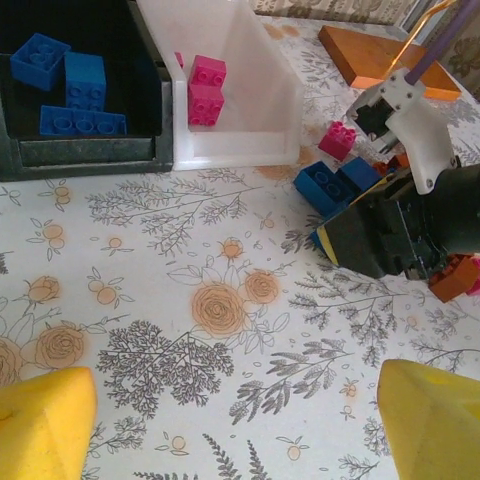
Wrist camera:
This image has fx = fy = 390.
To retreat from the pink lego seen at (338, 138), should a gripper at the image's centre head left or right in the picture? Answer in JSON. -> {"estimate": "left"}
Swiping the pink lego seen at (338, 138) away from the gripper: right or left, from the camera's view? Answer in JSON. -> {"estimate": "right"}
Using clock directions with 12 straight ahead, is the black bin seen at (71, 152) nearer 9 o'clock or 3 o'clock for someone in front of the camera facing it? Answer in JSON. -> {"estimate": "3 o'clock"}
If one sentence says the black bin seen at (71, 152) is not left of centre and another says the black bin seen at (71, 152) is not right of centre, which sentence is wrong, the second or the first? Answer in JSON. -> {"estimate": "the first"}
